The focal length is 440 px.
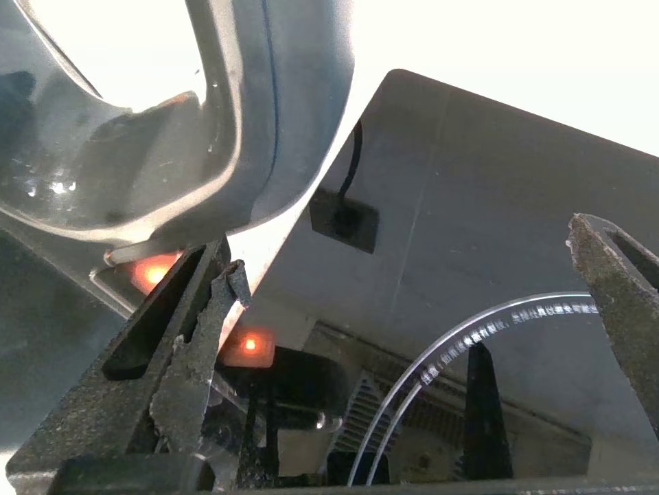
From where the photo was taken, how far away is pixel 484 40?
7.44 inches

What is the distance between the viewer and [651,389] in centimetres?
7.7

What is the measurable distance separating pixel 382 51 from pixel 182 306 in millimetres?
150

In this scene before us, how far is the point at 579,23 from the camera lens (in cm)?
19.0

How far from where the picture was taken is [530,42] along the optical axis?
18.9 cm

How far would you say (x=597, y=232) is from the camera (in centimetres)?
9.9

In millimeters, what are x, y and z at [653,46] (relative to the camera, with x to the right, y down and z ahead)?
(142, -88, 180)

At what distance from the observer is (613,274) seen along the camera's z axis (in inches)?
3.56

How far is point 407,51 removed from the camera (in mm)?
189

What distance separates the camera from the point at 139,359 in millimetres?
77

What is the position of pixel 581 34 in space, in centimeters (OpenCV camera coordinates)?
(11.3, -9.6, 18.8)

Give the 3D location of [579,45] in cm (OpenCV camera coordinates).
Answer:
(11.1, -9.0, 18.6)

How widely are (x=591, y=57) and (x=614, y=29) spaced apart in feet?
0.06

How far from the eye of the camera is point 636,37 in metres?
0.18
